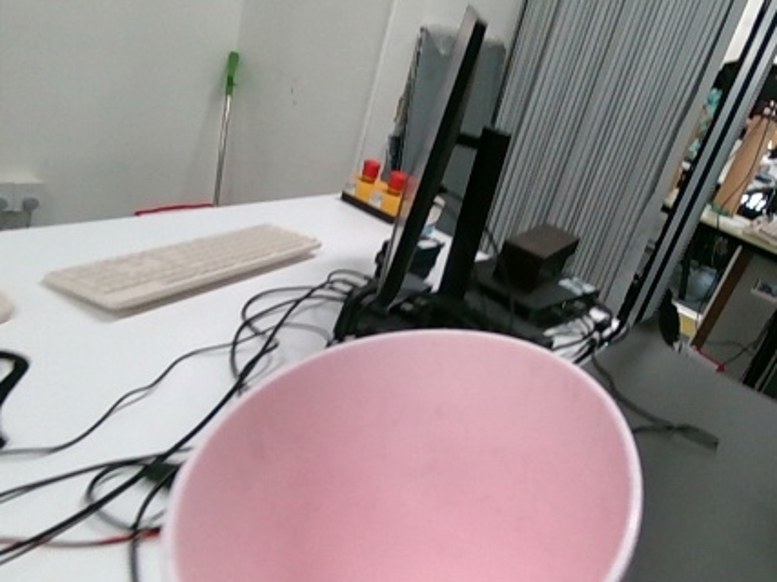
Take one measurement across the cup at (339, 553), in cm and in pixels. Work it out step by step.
Physical span ≈ 6.5 cm
Endpoints: (164, 553), (632, 553)
Span in the image = 632 - 164 = 468 px
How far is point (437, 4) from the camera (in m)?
2.098
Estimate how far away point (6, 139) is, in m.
1.950
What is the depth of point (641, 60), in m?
1.541
